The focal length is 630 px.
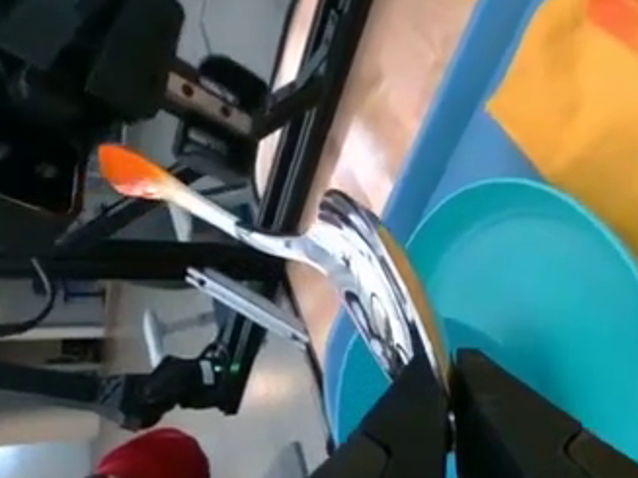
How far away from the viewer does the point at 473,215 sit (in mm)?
363

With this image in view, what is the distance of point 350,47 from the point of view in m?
0.570

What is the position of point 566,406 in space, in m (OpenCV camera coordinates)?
(0.128, 0.086, 0.312)

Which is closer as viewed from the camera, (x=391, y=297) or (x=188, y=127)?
(x=391, y=297)

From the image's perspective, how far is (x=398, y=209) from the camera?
0.457 meters

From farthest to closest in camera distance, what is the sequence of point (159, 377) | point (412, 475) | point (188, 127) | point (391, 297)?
point (159, 377) → point (188, 127) → point (391, 297) → point (412, 475)

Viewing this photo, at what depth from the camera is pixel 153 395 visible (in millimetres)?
823

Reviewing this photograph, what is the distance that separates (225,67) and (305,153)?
0.322 meters

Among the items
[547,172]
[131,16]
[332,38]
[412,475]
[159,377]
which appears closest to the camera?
[412,475]

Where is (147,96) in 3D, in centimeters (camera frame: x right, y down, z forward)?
(-6.7, -5.6, 26.2)

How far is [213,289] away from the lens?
2.260 feet

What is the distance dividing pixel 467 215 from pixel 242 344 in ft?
1.681

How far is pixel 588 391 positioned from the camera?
0.299m

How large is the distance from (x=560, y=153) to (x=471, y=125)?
9.4cm

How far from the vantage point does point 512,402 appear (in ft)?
0.260

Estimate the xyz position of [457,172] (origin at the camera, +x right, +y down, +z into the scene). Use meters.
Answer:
(0.093, -0.044, 0.419)

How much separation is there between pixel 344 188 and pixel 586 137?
0.304 m

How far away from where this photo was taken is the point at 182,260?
686 mm

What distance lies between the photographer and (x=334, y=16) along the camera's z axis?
0.559m

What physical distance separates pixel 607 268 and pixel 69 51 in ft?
0.812

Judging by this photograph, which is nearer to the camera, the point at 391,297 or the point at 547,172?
the point at 391,297

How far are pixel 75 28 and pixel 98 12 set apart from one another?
1.0 centimetres

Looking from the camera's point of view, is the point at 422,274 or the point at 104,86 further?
the point at 422,274
